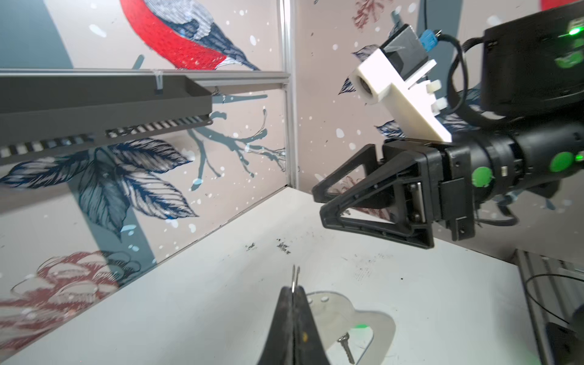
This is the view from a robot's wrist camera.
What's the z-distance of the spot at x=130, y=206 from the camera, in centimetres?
49.5cm.
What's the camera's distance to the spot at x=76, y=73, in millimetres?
347mm.
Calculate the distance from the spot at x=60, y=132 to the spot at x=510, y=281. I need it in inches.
33.6in.
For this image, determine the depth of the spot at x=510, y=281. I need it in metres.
0.449m.
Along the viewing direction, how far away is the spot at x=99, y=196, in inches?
17.6in.
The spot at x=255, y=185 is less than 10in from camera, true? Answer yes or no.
No.
